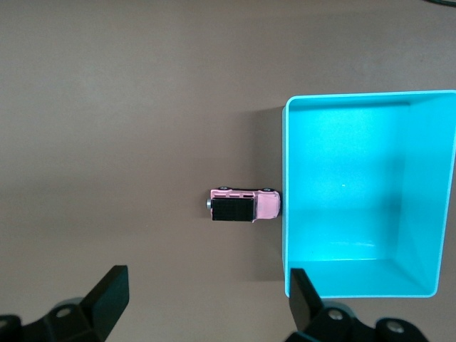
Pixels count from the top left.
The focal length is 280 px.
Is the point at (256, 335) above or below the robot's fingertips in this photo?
below
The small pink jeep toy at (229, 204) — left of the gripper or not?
no
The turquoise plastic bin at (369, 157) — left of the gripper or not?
no
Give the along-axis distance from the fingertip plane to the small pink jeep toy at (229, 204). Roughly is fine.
12 in
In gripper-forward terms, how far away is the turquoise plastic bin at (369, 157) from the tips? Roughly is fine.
13 in
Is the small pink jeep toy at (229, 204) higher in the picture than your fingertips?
yes
